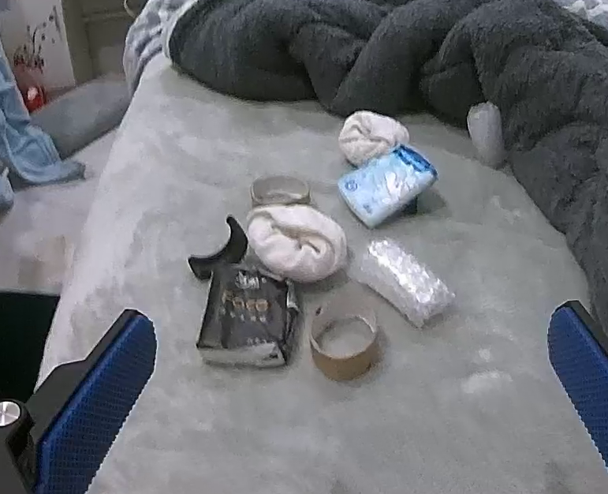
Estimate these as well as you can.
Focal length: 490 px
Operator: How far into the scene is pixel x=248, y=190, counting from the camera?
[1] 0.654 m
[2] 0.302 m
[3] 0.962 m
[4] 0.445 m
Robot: [4] 0.445 m
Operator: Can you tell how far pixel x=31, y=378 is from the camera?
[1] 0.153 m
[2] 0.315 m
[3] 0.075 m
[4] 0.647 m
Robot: [4] 0.647 m
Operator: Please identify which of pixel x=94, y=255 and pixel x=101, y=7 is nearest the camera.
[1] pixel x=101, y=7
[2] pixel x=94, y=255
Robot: [2] pixel x=94, y=255
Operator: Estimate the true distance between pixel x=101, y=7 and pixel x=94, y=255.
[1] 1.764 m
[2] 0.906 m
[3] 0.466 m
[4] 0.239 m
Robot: [1] 1.764 m
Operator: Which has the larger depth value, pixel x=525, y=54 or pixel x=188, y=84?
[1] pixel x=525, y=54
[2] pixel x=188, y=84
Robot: [2] pixel x=188, y=84
